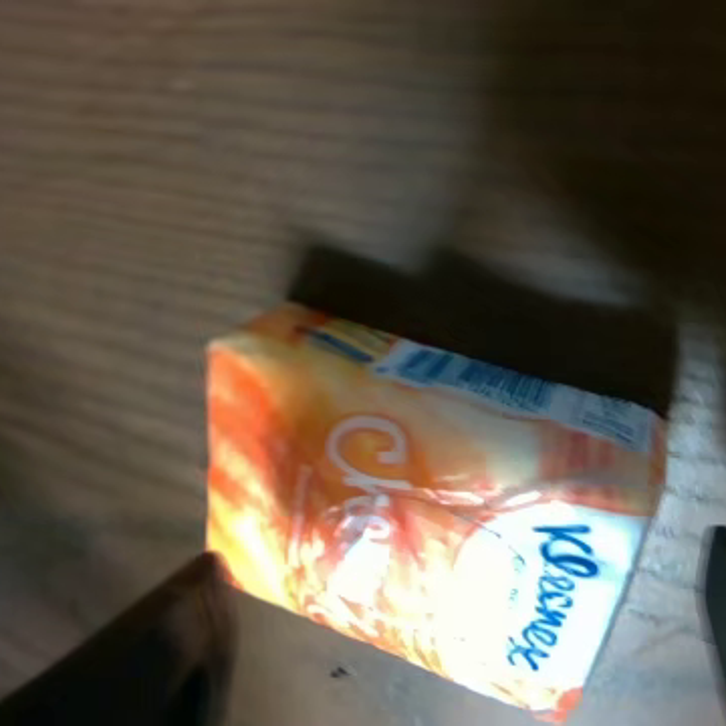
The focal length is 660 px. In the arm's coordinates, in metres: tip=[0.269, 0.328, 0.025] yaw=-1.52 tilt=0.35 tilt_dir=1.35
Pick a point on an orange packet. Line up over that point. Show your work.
Orange packet: at (434, 485)
Where the gripper would land: (457, 579)
Error right in the picture ≈ -0.004 m
Error up in the picture ≈ 0.014 m
Picture right, in the arm's axes = (cos(yaw), sin(yaw)) = (cos(-1.52), sin(-1.52)) = (0.051, -0.999)
Picture up, in the arm's axes = (-sin(yaw), cos(yaw)) = (0.999, 0.051)
Move = error right × picture right + error up × picture up = -0.004 × (0.051, -0.999) + 0.014 × (0.999, 0.051) = (0.014, 0.005) m
Target = tip + move = (0.269, 0.328) + (0.014, 0.005) = (0.283, 0.333) m
Length of the move = √(0.014² + 0.005²) = 0.015 m
Lined up before moving (within 0.02 m)? 0.015 < 0.02, so yes
